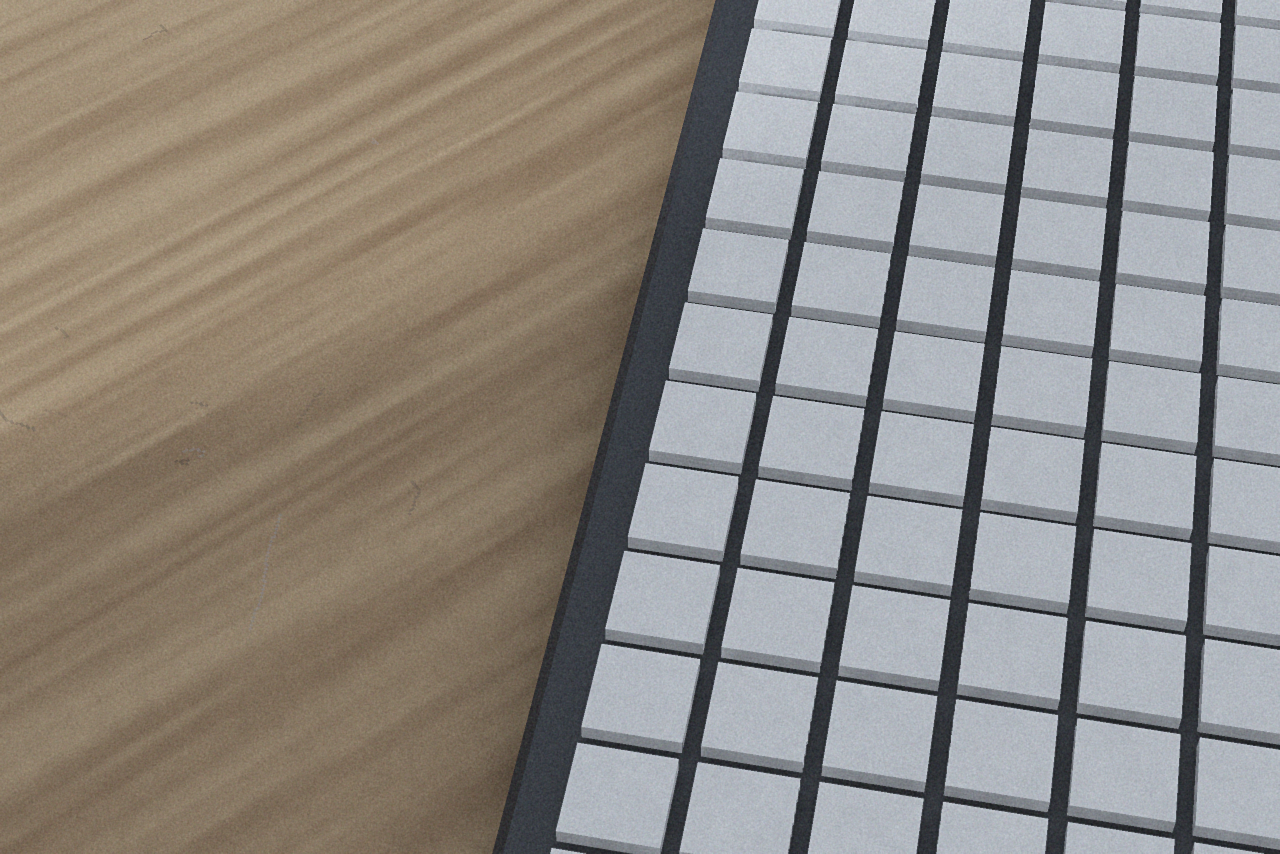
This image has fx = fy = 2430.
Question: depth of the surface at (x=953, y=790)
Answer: ~14.7 inches

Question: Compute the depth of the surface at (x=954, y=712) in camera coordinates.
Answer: ~15.1 inches

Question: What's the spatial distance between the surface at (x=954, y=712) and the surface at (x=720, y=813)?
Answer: ~1.6 inches

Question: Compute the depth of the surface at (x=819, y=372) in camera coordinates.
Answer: ~16.8 inches

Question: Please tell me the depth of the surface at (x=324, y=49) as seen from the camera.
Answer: ~20.0 inches

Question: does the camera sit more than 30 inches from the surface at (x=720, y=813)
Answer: no

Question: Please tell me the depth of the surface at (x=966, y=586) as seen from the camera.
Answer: ~15.8 inches

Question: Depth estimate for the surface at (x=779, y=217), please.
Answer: ~17.8 inches

